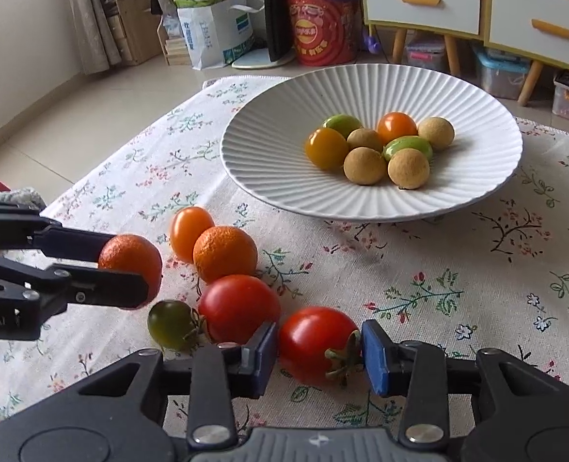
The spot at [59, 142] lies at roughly 130.9 cm from the camera.
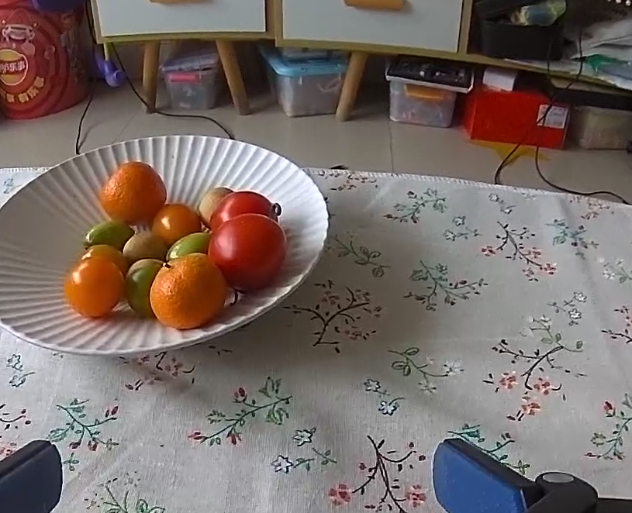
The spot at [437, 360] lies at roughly 30.4 cm from the camera.
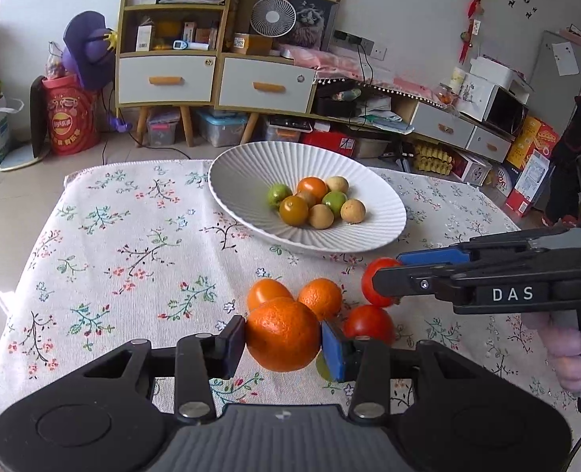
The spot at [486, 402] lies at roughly 5.2 cm from the camera.
